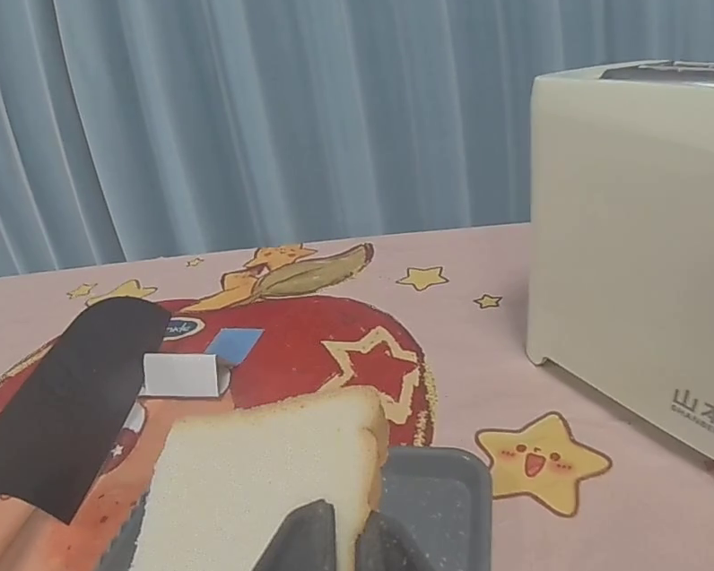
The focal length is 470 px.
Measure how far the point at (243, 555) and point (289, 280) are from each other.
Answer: 0.346 m or so.
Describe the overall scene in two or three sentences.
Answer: A gripper is at a piece of white bread above a grey tray, on a table with a pink cloth printed with stars and a large red design. A cream-coloured appliance that looks like a toaster stands on the right, and a black strip and small white and blue pieces lie on the left. Blue-grey curtains hang behind the table.
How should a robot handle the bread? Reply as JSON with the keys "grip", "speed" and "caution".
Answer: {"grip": "light, even pressure", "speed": "slow", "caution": "bread is soft and can squash or tear"}
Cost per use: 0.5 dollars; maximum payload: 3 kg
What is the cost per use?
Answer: 0.5 dollars
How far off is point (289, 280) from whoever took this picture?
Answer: 0.427 m or so.
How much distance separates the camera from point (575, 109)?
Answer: It's 0.185 m away.
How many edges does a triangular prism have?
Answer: A triangular prism has nine edges.
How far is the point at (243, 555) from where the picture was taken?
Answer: The point at (243, 555) sits about 0.089 m away.
